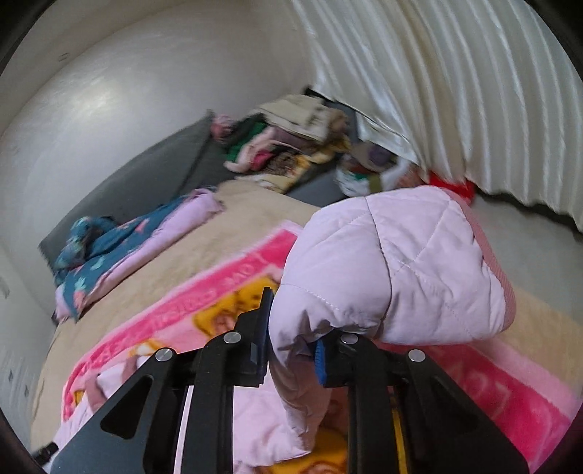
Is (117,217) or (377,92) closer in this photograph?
(377,92)

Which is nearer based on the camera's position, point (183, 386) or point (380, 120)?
point (183, 386)

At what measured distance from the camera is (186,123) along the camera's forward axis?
1704 millimetres

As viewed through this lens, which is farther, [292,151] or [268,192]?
[292,151]

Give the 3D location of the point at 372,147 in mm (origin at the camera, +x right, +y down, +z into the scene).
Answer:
(514, -574, 1247)

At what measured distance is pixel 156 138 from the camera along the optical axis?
1.623m

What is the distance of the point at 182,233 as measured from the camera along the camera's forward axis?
1046 millimetres

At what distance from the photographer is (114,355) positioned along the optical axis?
1.406 ft

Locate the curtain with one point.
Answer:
(456, 80)

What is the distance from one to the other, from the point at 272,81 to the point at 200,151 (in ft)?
3.572

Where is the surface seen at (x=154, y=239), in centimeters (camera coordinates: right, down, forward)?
(-71.0, 0.1, 101.9)

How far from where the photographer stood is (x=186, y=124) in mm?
1707

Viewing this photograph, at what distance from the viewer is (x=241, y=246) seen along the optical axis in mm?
695

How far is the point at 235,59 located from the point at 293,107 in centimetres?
108.8

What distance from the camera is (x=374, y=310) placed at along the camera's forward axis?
0.079 metres

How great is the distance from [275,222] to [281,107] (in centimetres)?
116.4

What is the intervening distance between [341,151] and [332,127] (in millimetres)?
215

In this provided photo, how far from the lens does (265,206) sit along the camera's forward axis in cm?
89.7
